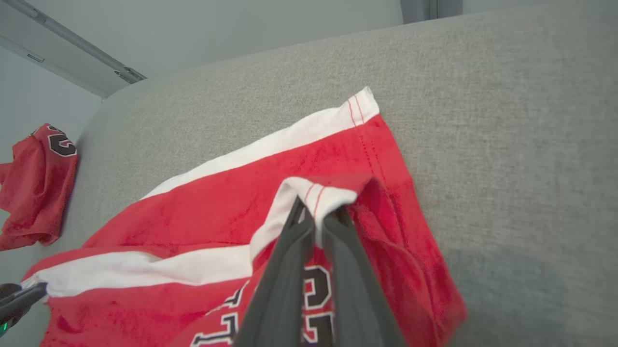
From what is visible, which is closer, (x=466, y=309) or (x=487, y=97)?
(x=466, y=309)

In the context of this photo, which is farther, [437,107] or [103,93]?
[103,93]

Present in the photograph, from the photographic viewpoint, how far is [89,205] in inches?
11.05

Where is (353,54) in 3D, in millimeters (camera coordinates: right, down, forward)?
(32, -86, 169)

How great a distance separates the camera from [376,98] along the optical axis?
143 mm

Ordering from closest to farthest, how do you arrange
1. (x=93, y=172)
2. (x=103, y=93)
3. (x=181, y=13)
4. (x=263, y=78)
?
(x=263, y=78)
(x=93, y=172)
(x=181, y=13)
(x=103, y=93)

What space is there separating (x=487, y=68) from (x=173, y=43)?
770mm

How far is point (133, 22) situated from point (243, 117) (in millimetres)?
665

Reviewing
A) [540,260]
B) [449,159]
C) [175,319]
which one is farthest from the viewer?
[175,319]

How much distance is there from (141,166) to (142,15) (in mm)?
553

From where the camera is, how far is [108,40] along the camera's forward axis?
0.686 m

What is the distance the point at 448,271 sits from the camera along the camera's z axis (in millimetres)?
96

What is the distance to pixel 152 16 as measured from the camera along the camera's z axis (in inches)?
22.23

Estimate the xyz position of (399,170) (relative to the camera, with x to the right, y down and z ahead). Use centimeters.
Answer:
(4.6, -0.2, 12.0)

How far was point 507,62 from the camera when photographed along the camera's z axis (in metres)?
0.116

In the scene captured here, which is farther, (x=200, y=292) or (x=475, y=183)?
(x=200, y=292)

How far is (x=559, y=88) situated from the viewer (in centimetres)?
10.0

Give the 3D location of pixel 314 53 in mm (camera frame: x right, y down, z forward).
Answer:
(5, -98, 191)

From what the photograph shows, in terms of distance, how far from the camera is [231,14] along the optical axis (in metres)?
0.513

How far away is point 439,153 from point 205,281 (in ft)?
0.504

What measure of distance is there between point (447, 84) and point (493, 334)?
0.379 feet

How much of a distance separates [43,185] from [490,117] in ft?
1.612

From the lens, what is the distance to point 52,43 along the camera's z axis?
67.0cm
